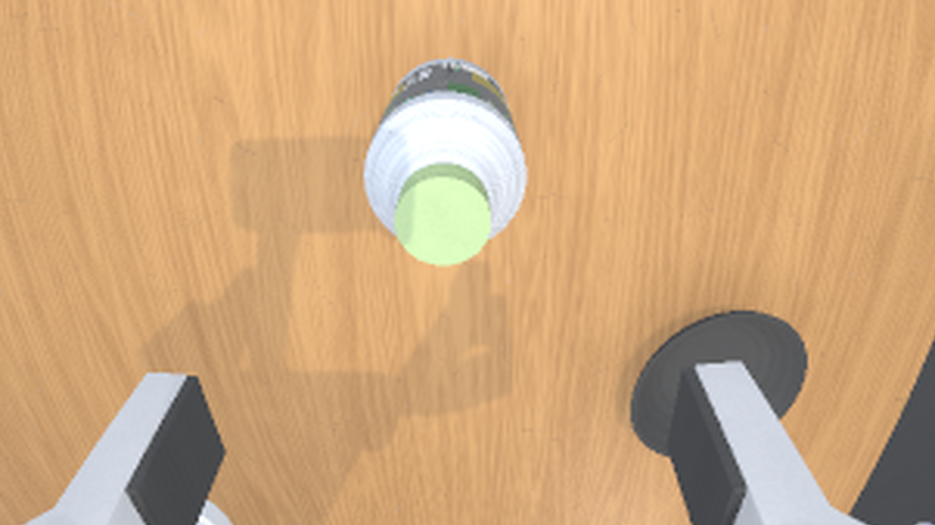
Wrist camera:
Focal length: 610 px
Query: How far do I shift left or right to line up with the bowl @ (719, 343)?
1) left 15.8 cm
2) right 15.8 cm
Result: 2
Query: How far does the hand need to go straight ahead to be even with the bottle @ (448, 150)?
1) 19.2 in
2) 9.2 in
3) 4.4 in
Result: 3
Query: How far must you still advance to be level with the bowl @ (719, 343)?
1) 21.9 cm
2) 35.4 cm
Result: 1
